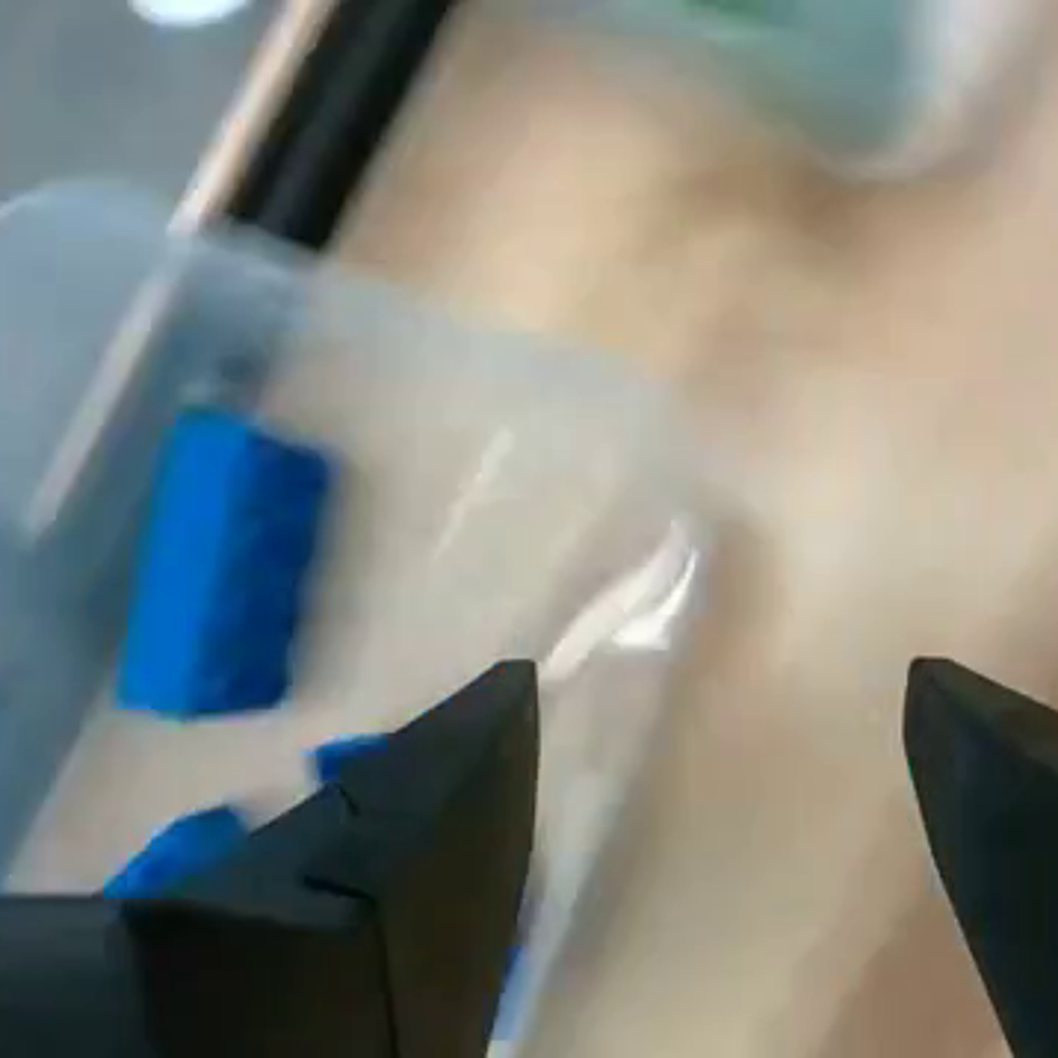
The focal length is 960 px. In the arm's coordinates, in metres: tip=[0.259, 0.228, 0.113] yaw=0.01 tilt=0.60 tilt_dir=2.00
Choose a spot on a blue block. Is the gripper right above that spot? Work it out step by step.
Blue block: pixel (231, 530)
Spot straight below the gripper: (809, 719)
Gap right in the image ≈ -0.120 m
Gap up in the image ≈ 0.040 m
Image right, in the arm's axes = (cos(yaw), sin(yaw)) = (cos(0.01), sin(0.01)) = (1.000, 0.010)
Image up, in the arm's axes = (-sin(yaw), cos(yaw)) = (-0.010, 1.000)
Move = gap right × image right + gap up × image up = -0.120 × (1.000, 0.010) + 0.040 × (-0.010, 1.000) = (-0.120, 0.039) m
New position = tip + move = (0.259, 0.228) + (-0.120, 0.039) = (0.139, 0.267) m
Distance to move = √((-0.120)² + 0.039²) = 0.126 m
Lined up (within 0.02 m)? 0.126 ≥ 0.02, so no
